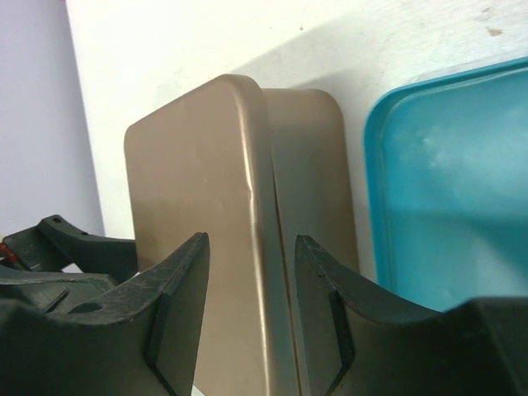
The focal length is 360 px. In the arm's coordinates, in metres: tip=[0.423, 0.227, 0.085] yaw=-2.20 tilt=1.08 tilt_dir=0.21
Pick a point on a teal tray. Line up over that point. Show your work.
Teal tray: pixel (487, 142)
Spot straight below the gripper: (283, 233)
Offset right in the picture ≈ 0.057 m
Offset up in the picture ≈ 0.041 m
Picture right, in the arm's axes = (cos(yaw), sin(yaw)) = (cos(-2.20), sin(-2.20)) = (-0.589, -0.808)
Picture up, in the arm's axes = (-sin(yaw), cos(yaw)) = (0.808, -0.589)
Move = offset right × picture right + offset up × picture up = 0.057 × (-0.589, -0.808) + 0.041 × (0.808, -0.589) = (0.000, -0.070) m
Target = tip + move = (0.423, 0.227) + (0.000, -0.070) = (0.423, 0.157) m
Length of the move = √(0.000² + (-0.070)²) = 0.070 m
Lined up before the move (within 0.02 m)? 0.070 ≥ 0.02, so no
